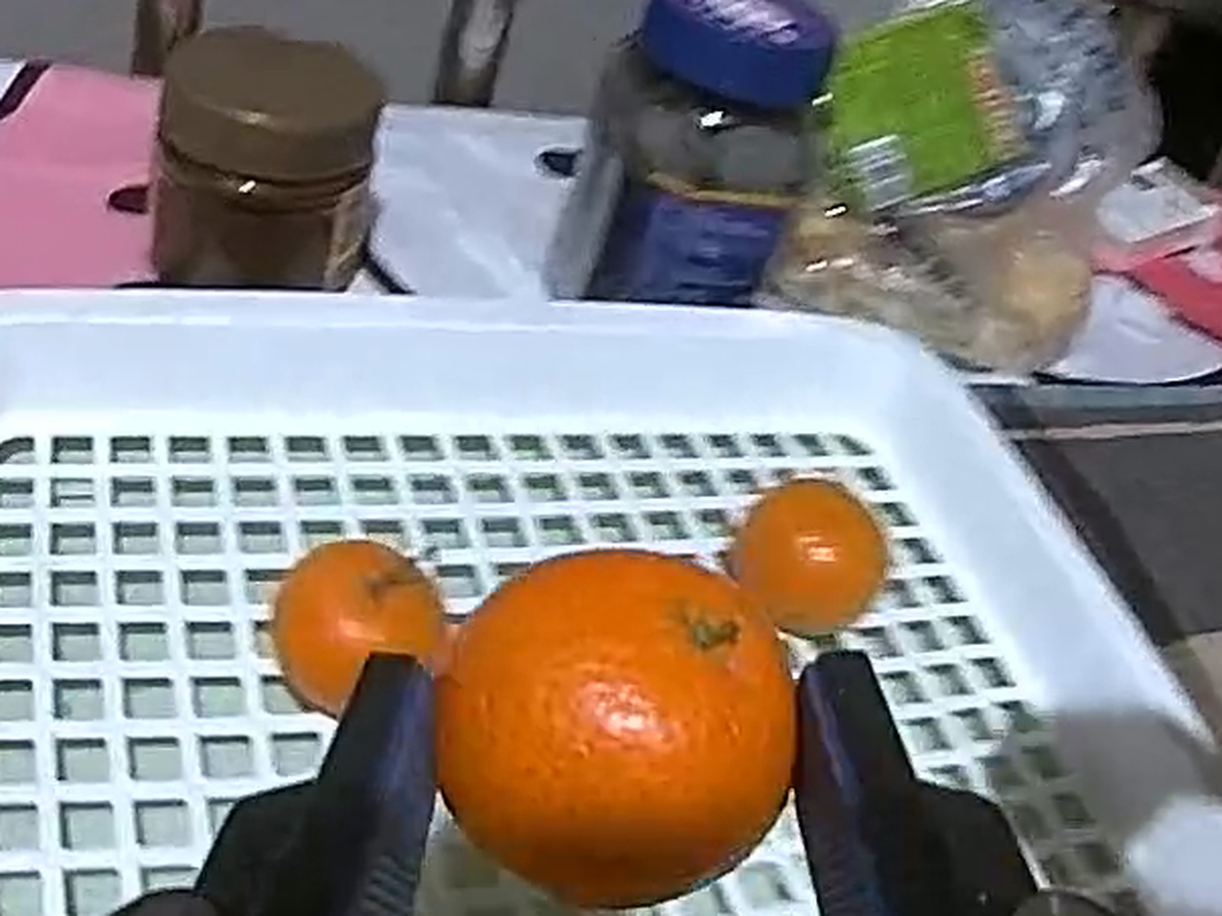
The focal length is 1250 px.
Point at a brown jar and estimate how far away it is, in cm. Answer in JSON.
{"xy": [262, 118], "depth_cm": 35.1}
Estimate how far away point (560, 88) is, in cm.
174.9
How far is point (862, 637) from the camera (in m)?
0.327
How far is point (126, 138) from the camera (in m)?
0.440
